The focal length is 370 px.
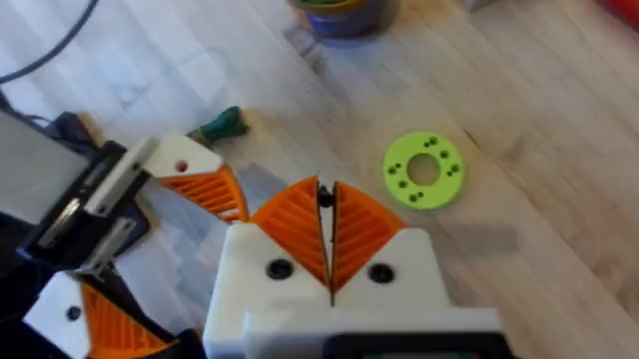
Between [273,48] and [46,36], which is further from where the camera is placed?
[46,36]

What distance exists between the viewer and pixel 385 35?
1.488 ft

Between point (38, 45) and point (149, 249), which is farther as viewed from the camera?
point (38, 45)

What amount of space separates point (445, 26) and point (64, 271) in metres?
0.461

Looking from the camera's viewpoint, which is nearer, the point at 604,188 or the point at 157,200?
the point at 604,188

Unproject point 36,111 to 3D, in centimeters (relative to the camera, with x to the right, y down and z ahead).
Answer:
(-39.9, -8.7, 50.7)

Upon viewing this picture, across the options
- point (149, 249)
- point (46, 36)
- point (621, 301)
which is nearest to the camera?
point (621, 301)

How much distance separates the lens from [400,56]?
448 mm

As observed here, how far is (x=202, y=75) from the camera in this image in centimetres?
47.9

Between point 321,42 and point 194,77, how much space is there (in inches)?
6.83

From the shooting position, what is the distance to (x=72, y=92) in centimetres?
50.2

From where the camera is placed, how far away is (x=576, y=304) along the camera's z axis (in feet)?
1.288

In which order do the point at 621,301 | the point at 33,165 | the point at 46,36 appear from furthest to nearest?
the point at 46,36 → the point at 621,301 → the point at 33,165

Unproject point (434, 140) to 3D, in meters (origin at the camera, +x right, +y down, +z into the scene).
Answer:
(0.127, -0.039, 0.417)

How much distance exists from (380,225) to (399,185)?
0.264 metres

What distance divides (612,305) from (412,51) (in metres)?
0.357

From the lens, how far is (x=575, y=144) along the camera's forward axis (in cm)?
41.1

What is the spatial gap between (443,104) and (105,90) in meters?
0.445

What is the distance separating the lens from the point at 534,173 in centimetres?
41.3

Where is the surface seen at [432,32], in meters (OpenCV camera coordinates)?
(0.133, -0.173, 0.447)

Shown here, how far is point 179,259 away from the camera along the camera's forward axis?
0.458 m

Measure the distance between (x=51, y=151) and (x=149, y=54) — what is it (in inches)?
10.89

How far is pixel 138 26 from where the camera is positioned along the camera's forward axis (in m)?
0.499
